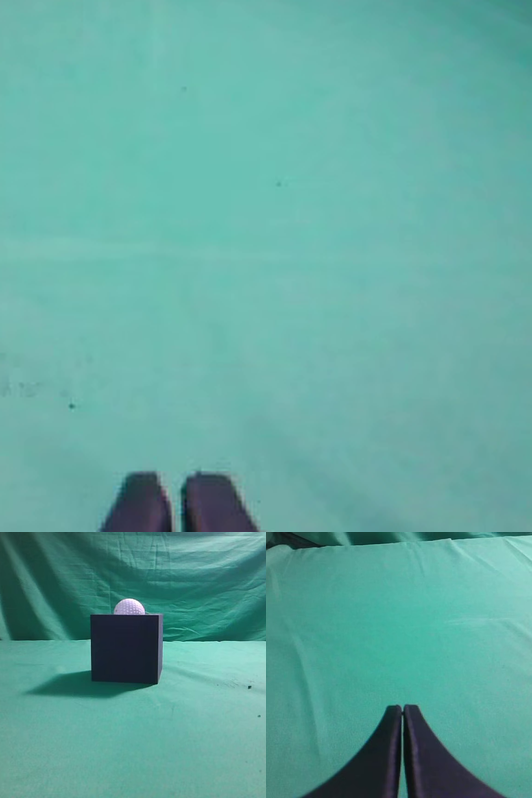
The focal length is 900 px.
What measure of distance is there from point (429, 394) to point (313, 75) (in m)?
0.264

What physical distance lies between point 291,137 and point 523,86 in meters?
0.146

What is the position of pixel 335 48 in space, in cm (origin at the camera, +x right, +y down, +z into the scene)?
(4.2, -13.4, 56.8)

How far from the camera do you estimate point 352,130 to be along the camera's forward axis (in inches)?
19.09

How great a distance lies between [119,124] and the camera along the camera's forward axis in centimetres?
48.5

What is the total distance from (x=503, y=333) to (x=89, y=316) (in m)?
0.160

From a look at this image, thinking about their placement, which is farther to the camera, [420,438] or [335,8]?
[335,8]

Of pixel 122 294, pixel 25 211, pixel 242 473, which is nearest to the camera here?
pixel 242 473

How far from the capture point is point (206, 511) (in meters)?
0.104

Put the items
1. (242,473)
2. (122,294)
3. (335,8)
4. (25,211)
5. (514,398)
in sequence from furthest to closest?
(335,8)
(25,211)
(122,294)
(514,398)
(242,473)

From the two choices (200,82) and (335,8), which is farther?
(335,8)

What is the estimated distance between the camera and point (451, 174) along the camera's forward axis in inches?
17.78

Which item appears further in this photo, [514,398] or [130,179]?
[130,179]

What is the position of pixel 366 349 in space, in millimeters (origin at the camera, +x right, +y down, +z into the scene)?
(38, 32, 347)

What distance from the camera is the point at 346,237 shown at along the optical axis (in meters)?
0.406

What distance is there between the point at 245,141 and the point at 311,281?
122 mm

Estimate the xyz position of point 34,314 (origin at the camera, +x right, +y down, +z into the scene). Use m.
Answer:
(-0.093, 0.020, 0.357)

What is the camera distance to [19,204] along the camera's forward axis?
0.421 meters

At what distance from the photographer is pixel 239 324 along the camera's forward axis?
0.356 metres

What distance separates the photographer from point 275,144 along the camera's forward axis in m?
0.470

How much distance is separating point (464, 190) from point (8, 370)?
230 millimetres

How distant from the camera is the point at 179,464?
0.297m

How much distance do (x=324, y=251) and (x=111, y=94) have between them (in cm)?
18.7
